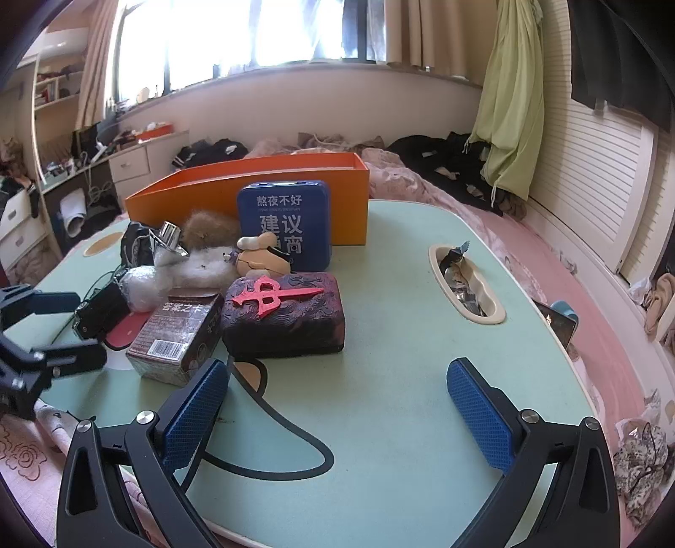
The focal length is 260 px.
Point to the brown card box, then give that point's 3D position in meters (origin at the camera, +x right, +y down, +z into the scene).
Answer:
(177, 333), at (-0.080, 0.025, 0.107)

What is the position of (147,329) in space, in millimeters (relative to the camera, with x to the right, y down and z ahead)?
(-103, 25, 107)

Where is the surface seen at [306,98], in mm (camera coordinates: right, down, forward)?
(-164, -925, 1035)

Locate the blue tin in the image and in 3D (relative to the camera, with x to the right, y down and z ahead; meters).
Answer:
(285, 228), at (-0.038, -0.039, 0.175)

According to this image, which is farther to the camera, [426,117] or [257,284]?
[426,117]

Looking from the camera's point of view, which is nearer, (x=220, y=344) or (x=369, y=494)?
(x=369, y=494)

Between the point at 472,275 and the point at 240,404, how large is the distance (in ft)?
0.61

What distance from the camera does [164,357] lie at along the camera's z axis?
0.09 meters

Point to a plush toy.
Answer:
[262,253]

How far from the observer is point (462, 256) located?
20.8 cm

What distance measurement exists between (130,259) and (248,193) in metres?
0.11

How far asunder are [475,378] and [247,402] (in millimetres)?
100

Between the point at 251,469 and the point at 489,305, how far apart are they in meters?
0.18

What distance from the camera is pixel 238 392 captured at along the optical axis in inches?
4.27

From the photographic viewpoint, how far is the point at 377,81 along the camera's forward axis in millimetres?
920

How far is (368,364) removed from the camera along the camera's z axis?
12.6 centimetres

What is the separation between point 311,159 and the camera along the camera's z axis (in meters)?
0.29

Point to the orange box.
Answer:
[218, 193]

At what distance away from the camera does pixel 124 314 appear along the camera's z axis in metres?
0.14

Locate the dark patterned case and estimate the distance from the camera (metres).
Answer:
(287, 316), 0.117 metres

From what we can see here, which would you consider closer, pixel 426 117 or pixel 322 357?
pixel 322 357

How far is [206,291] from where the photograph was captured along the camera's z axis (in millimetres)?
135
